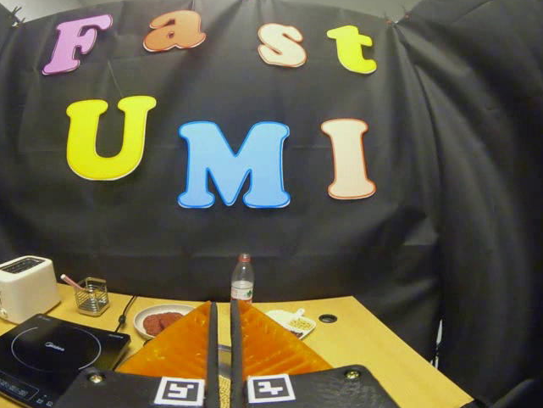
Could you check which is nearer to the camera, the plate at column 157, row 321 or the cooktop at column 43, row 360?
The cooktop.
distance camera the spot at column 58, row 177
71.9cm.
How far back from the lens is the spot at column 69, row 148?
72.1cm.
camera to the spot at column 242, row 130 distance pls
81.4cm.
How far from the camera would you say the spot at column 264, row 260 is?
84.6cm.
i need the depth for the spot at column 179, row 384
6.3cm.
